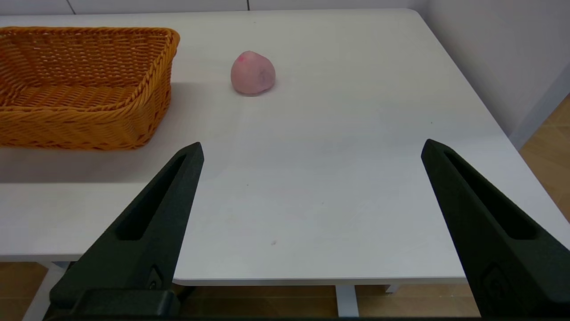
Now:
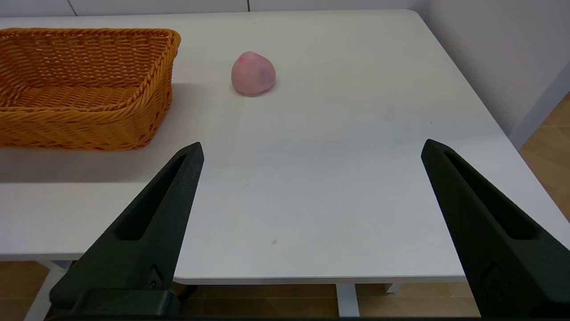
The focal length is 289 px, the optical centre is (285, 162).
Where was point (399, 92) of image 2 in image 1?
[399, 91]
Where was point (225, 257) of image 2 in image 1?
[225, 258]
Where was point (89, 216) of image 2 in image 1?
[87, 217]
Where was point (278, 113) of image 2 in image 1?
[277, 113]
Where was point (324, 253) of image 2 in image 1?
[324, 254]
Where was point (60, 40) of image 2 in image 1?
[58, 39]
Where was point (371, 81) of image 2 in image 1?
[371, 81]
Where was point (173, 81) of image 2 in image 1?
[172, 80]
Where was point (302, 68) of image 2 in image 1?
[301, 67]
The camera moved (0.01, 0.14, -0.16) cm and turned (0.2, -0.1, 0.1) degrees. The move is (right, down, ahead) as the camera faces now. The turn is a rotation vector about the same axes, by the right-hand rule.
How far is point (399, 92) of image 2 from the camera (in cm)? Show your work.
Match in image 1: (399, 91)
Lens distortion: small
Without the rotation = (399, 91) rotated by (-0.2, 0.1, -0.1) degrees = (399, 92)
Parallax in x = 399 − 399 = 0 px, too small to triangulate
Depth by eye ≈ 42.4 cm
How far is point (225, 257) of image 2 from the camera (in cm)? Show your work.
Match in image 1: (225, 258)
Lens distortion: small
Without the rotation = (225, 258) rotated by (-0.2, 0.1, -0.1) degrees = (226, 259)
Parallax in y = 259 − 257 = 2 px, too small to triangulate
Depth by eye ≈ 26.4 cm
